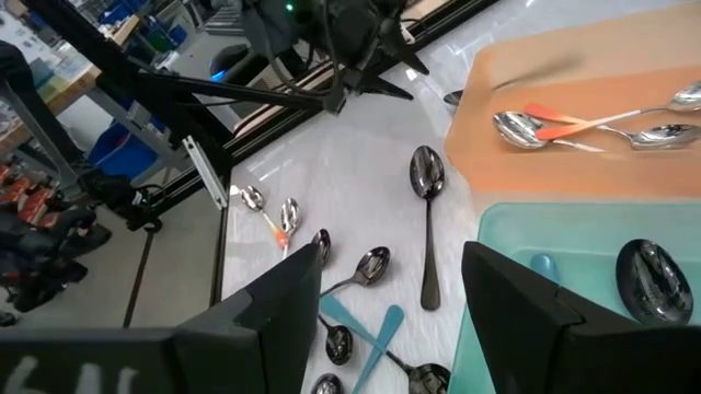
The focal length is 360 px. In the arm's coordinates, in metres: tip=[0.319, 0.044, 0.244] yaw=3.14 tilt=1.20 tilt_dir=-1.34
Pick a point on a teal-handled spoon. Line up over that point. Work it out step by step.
Teal-handled spoon: at (395, 313)
Spot straight below the gripper: below the picture
Error right in the picture ≈ -0.102 m
Error up in the picture ≈ 0.111 m
Picture right, in the arm's axes = (cos(yaw), sin(yaw)) = (cos(3.14), sin(3.14)) = (-1.000, 0.002)
Picture up, in the arm's axes = (-sin(yaw), cos(yaw)) = (-0.002, -1.000)
Move = error right × picture right + error up × picture up = -0.102 × (-1.000, 0.002) + 0.111 × (-0.002, -1.000) = (0.102, -0.111) m
Goal = tip + move = (0.319, 0.044) + (0.102, -0.111) = (0.421, -0.067) m
Distance to move = √(0.102² + (-0.111)²) = 0.151 m
Lined up before the move (within 0.02 m)? 0.151 ≥ 0.02, so no
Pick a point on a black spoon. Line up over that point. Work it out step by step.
Black spoon: at (427, 174)
Spot straight below the gripper: below the picture
Error right in the picture ≈ -0.033 m
Error up in the picture ≈ 0.262 m
Picture right, in the arm's axes = (cos(yaw), sin(yaw)) = (cos(3.14), sin(3.14)) = (-1.000, 0.002)
Picture up, in the arm's axes = (-sin(yaw), cos(yaw)) = (-0.002, -1.000)
Move = error right × picture right + error up × picture up = -0.033 × (-1.000, 0.002) + 0.262 × (-0.002, -1.000) = (0.032, -0.262) m
Goal = tip + move = (0.319, 0.044) + (0.032, -0.262) = (0.351, -0.218) m
Distance to move = √(0.032² + (-0.262)²) = 0.264 m
Lined up before the move (within 0.02 m)? 0.264 ≥ 0.02, so no
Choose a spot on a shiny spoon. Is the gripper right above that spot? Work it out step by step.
Shiny spoon: at (651, 280)
Spot straight below the gripper: below the picture
Error right in the picture ≈ 0.106 m
Error up in the picture ≈ 0.069 m
Picture right, in the arm's axes = (cos(yaw), sin(yaw)) = (cos(3.14), sin(3.14)) = (-1.000, 0.002)
Picture up, in the arm's axes = (-sin(yaw), cos(yaw)) = (-0.002, -1.000)
Move = error right × picture right + error up × picture up = 0.106 × (-1.000, 0.002) + 0.069 × (-0.002, -1.000) = (-0.106, -0.069) m
Goal = tip + move = (0.319, 0.044) + (-0.106, -0.069) = (0.213, -0.025) m
Distance to move = √((-0.106)² + (-0.069)²) = 0.126 m
Lined up (within 0.02 m)? 0.126 ≥ 0.02, so no
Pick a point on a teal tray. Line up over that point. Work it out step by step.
Teal tray: at (581, 231)
Spot straight below the gripper: below the picture
Error right in the picture ≈ 0.085 m
Error up in the picture ≈ 0.134 m
Picture right, in the arm's axes = (cos(yaw), sin(yaw)) = (cos(3.14), sin(3.14)) = (-1.000, 0.002)
Picture up, in the arm's axes = (-sin(yaw), cos(yaw)) = (-0.002, -1.000)
Move = error right × picture right + error up × picture up = 0.085 × (-1.000, 0.002) + 0.134 × (-0.002, -1.000) = (-0.085, -0.134) m
Goal = tip + move = (0.319, 0.044) + (-0.085, -0.134) = (0.234, -0.090) m
Distance to move = √((-0.085)² + (-0.134)²) = 0.159 m
Lined up before the move (within 0.02 m)? 0.159 ≥ 0.02, so no
